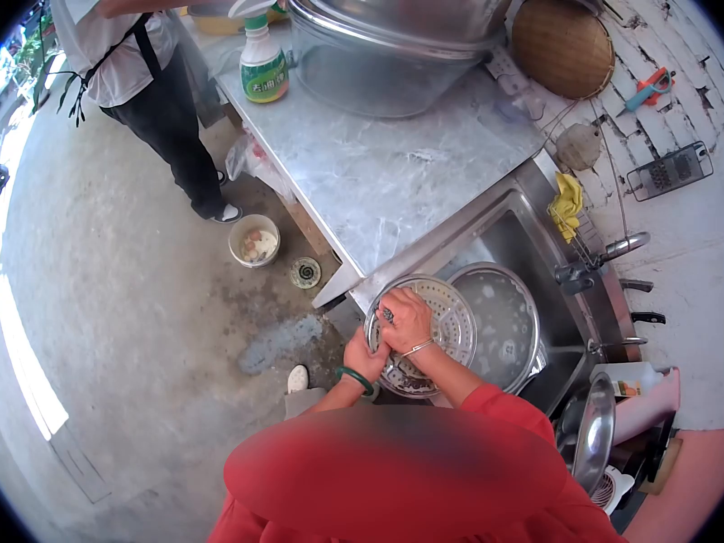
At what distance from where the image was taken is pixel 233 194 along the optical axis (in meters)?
1.236

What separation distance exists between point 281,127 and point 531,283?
84.6cm

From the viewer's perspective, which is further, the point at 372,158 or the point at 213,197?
the point at 213,197

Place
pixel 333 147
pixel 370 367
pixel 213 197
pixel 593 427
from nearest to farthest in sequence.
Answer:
1. pixel 333 147
2. pixel 370 367
3. pixel 593 427
4. pixel 213 197

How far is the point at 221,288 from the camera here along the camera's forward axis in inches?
46.67

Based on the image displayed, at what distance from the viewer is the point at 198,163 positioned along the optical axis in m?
0.853

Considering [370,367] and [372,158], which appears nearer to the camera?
[372,158]

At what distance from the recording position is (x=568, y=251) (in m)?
0.648

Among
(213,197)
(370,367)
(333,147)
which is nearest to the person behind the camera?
(333,147)

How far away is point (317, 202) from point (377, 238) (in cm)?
9.4

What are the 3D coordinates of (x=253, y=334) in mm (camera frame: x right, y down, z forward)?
(-496, 289, 1175)

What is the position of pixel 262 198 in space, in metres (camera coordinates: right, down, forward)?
(-0.491, -0.361, 1.281)

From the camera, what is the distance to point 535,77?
437mm

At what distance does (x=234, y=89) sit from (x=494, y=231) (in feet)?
2.525

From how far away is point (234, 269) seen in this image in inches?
47.83

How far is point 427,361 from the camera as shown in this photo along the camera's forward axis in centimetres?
40.3

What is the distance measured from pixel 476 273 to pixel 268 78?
0.648m

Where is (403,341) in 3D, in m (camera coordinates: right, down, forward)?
(0.065, 0.109, 0.421)

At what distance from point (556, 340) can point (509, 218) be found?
49.3 cm

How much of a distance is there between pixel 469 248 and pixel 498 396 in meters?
0.537

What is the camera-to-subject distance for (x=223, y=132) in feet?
4.211

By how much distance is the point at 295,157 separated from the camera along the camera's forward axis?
1.207ft

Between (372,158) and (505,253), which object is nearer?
(372,158)
